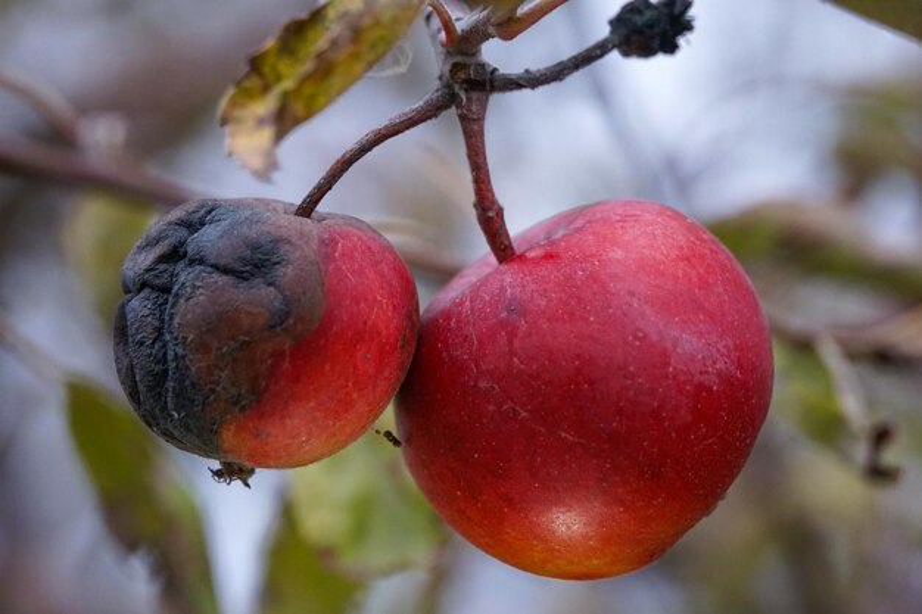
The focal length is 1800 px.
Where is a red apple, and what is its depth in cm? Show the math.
Location: (586, 390)
Edge pixels: (457, 529), (722, 246)
Span in the image = √((722 − 457)² + (529 − 246)²) = 388 px
Real span ≈ 5.8 cm
Distance from the camera = focal length × real span / span in the image = 1800 × 5.8 / 388 = 26.9 cm
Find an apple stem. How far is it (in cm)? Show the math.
Location: (482, 174)
Edge pixels: (467, 92), (500, 261)
Span in the image = √((500 − 467)² + (261 − 92)²) = 172 px
Real span ≈ 2.6 cm
Distance from the camera = focal length × real span / span in the image = 1800 × 2.6 / 172 = 27.2 cm
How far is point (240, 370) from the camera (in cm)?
25.3
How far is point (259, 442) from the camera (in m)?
0.257
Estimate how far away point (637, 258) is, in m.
0.274
